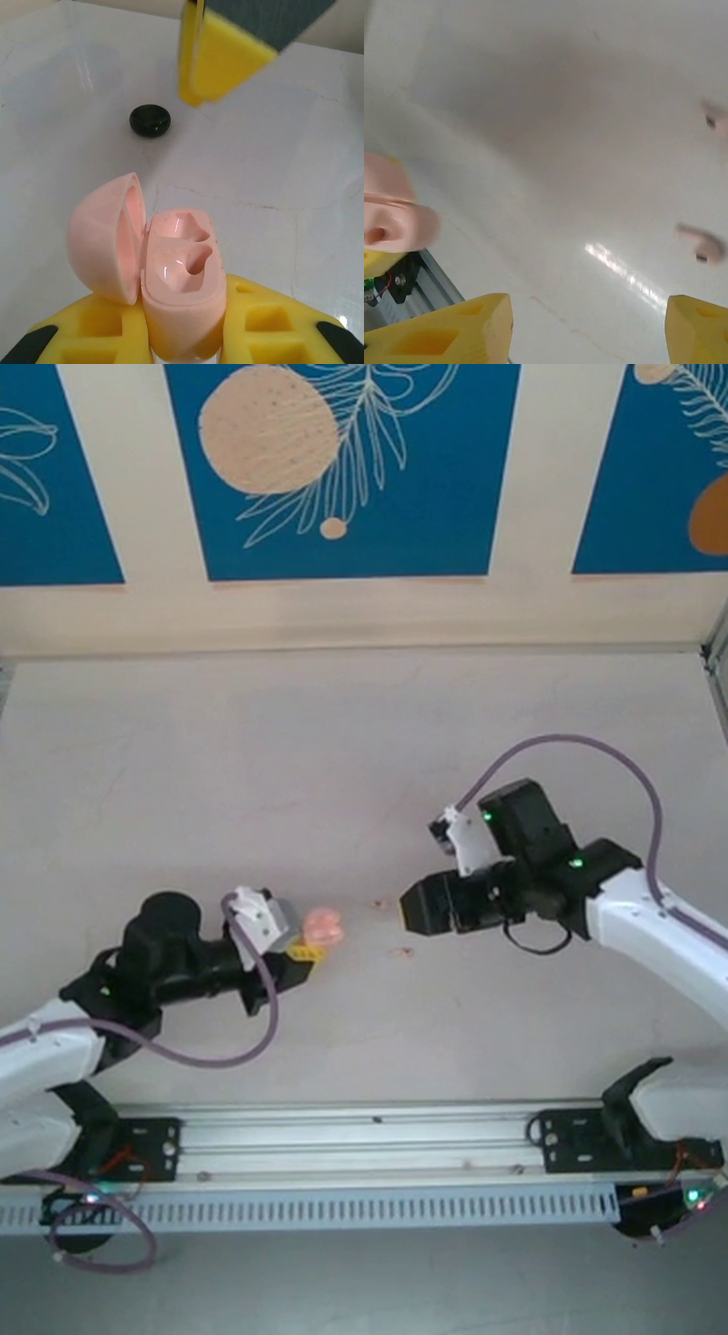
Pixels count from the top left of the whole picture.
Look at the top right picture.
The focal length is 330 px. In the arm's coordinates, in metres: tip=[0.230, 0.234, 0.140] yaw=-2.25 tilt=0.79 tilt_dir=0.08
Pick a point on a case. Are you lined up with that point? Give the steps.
Case: pixel (375, 225)
Spot straight below the gripper: (703, 263)
Error right in the picture ≈ -0.098 m
Error up in the picture ≈ 0.023 m
Picture right, in the arm's axes = (cos(yaw), sin(yaw)) = (cos(-2.25), sin(-2.25)) = (-0.628, -0.778)
Picture up, in the arm's axes = (-sin(yaw), cos(yaw)) = (0.778, -0.628)
Move = error right × picture right + error up × picture up = -0.098 × (-0.628, -0.778) + 0.023 × (0.778, -0.628) = (0.079, 0.062) m
New position = tip + move = (0.230, 0.234) + (0.079, 0.062) = (0.309, 0.296) m
Distance to move = √(0.079² + 0.062²) = 0.100 m
Lined up (within 0.02 m)? 0.100 ≥ 0.02, so no
